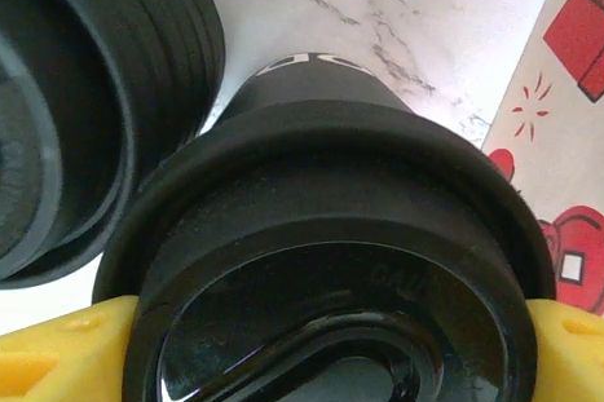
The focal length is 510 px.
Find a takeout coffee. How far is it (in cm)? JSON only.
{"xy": [317, 206], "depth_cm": 7.1}
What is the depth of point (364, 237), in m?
0.071
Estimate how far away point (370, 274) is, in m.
0.077
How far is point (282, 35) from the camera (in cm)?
18.7
